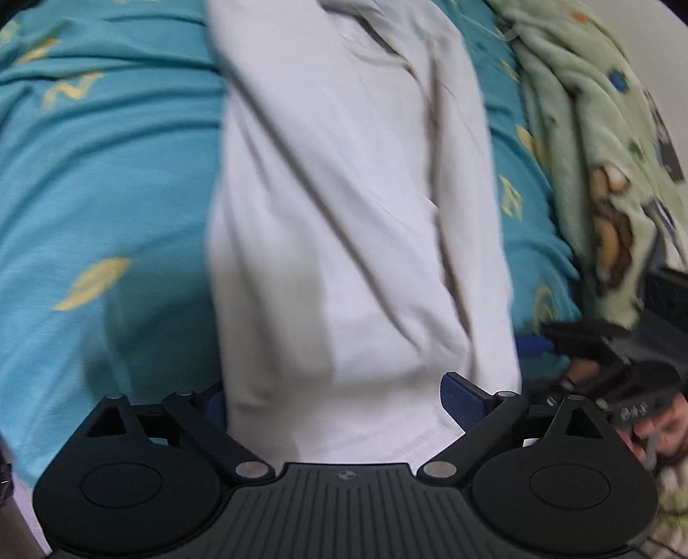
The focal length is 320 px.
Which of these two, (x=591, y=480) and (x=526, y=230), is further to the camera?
(x=526, y=230)

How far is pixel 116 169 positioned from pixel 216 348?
11.4cm

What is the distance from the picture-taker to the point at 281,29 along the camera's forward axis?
0.470 ft

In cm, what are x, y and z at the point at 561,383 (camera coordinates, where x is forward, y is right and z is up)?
(16.5, 13.6, -5.3)

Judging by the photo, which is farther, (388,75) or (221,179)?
(388,75)

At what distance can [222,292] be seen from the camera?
148mm

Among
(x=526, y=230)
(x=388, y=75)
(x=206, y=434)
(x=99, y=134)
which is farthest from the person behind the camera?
(x=526, y=230)

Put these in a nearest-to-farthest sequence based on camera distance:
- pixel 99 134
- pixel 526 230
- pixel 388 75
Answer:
pixel 99 134
pixel 388 75
pixel 526 230

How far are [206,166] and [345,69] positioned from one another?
109 millimetres

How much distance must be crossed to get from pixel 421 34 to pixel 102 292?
1.088 feet

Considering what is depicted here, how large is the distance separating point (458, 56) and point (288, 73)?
0.669ft

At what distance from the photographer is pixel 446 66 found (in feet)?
0.728

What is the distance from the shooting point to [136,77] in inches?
5.32

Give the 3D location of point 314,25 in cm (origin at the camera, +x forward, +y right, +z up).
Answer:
(15.8, -2.3, 18.7)

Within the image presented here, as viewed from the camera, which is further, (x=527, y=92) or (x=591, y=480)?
(x=527, y=92)

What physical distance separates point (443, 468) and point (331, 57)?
0.220 metres

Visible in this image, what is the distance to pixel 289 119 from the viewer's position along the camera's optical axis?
0.138 metres

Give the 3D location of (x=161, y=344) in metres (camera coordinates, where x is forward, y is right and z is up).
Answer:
(0.138, -0.092, -0.022)

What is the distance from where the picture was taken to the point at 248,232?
149 mm

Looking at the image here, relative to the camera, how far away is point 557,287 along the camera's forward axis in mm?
336

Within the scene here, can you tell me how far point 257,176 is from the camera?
0.150 metres

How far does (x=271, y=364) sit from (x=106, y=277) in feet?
0.313

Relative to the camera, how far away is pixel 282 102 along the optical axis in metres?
0.138
